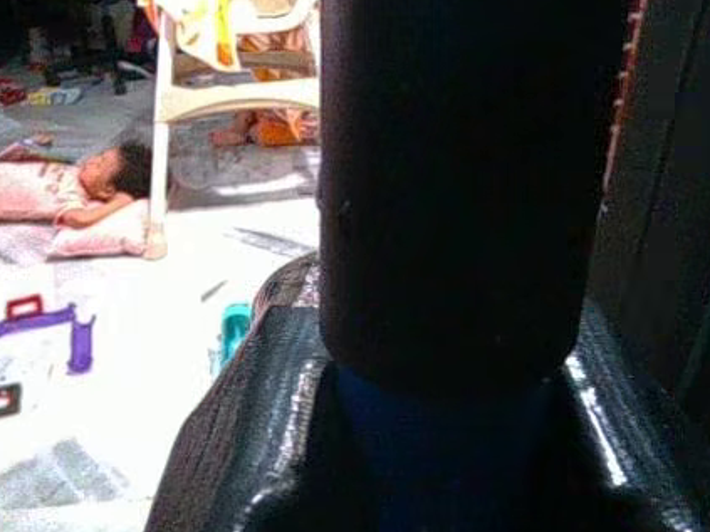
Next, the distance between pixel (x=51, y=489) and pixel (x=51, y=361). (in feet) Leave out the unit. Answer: 1.0
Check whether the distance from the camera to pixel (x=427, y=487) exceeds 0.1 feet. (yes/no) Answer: Yes.
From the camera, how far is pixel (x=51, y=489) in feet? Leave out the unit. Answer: 3.4
